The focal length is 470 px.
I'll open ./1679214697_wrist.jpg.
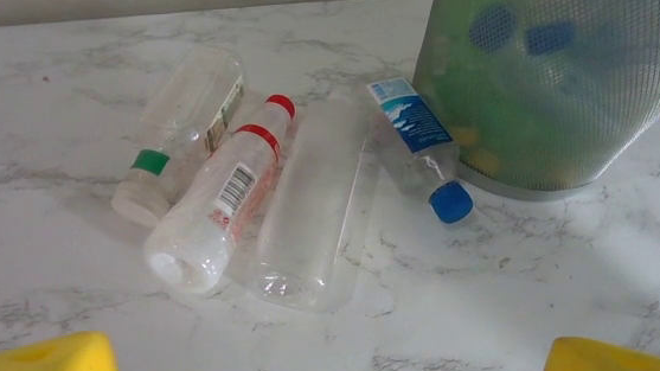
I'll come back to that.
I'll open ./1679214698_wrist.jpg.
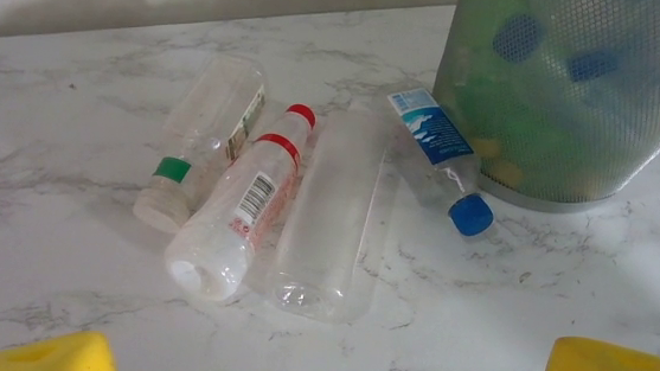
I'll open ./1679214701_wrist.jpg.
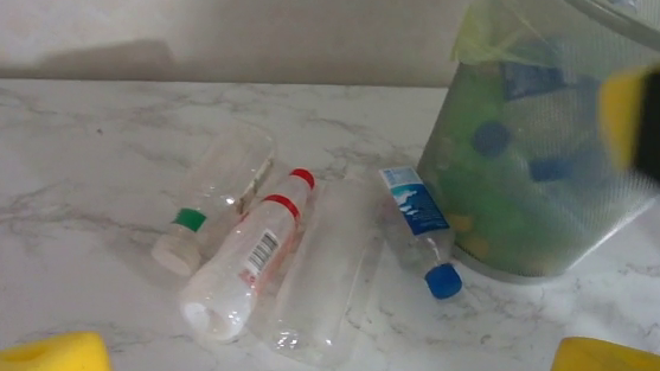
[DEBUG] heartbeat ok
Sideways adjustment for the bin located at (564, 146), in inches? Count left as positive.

-7.2

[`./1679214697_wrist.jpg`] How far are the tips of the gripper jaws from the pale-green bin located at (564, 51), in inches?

12.1

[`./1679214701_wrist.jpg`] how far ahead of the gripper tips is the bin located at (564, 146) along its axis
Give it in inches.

10.9

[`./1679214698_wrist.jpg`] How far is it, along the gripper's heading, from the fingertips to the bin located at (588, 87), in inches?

10.2

